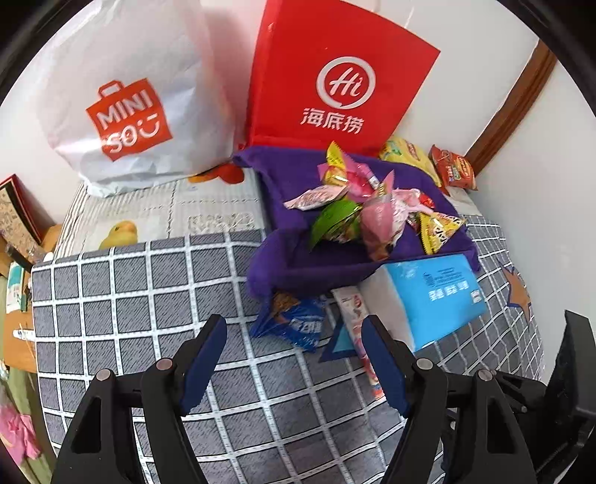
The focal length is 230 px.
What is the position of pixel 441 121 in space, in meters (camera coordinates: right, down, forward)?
(0.374, -0.353, 0.415)

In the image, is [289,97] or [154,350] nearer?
[154,350]

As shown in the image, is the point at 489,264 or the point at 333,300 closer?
the point at 333,300

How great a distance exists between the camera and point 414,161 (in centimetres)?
40.4

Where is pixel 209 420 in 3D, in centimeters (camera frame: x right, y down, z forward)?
(-6.9, 13.1, 14.3)

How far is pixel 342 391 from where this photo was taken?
183mm

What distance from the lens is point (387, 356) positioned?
79 millimetres

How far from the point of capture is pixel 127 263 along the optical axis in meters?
0.183

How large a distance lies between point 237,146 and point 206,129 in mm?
90

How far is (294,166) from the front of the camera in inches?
12.37

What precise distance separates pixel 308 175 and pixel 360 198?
100 millimetres

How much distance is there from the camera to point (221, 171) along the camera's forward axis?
0.301 meters

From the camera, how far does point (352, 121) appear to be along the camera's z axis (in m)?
0.290

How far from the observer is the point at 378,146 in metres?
0.336

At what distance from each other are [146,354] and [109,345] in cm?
4.2

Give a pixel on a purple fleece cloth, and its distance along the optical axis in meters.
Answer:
[298, 257], 0.244 meters

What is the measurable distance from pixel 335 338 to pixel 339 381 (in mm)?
42

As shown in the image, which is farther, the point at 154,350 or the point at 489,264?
the point at 489,264
